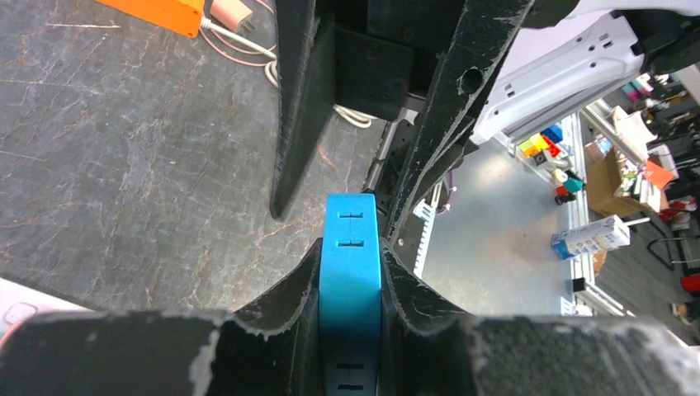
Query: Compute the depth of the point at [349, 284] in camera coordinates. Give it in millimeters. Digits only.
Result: 94
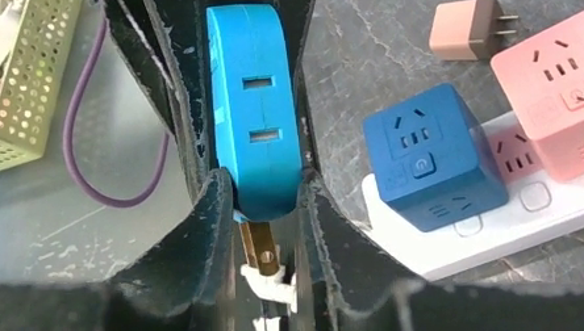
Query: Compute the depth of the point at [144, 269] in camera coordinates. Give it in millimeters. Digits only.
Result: 84
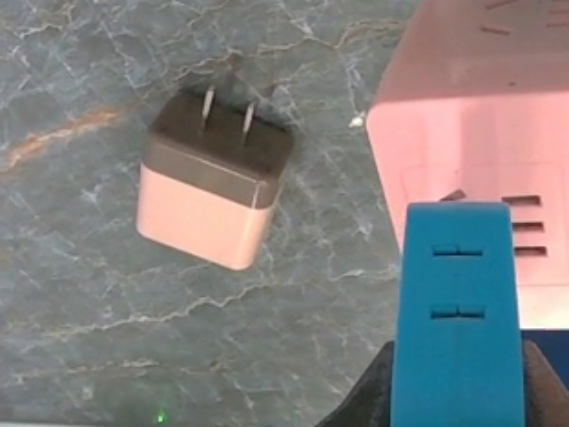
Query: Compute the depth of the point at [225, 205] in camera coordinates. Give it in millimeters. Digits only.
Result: 255
